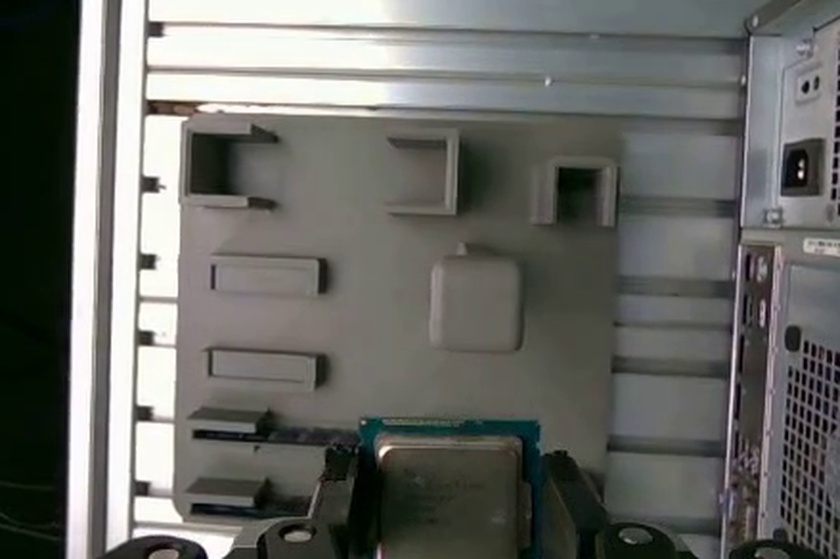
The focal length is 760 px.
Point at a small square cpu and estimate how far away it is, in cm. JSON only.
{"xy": [454, 481], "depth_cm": 15.4}
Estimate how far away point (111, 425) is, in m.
0.397
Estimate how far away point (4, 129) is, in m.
1.260
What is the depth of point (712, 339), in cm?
37.2
